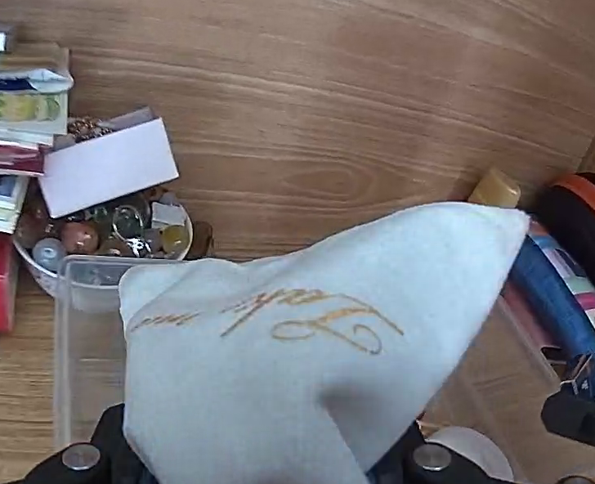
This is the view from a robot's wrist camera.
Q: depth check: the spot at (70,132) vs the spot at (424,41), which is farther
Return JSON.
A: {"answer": "spot at (424,41)"}
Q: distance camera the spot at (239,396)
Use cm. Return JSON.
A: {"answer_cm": 7.8}
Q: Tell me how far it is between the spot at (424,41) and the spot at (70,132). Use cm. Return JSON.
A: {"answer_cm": 25.0}
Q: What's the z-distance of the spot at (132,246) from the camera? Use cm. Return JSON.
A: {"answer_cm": 26.0}
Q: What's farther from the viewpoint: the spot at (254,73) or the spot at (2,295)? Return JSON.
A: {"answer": "spot at (254,73)"}
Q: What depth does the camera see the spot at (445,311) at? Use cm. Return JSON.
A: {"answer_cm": 9.3}
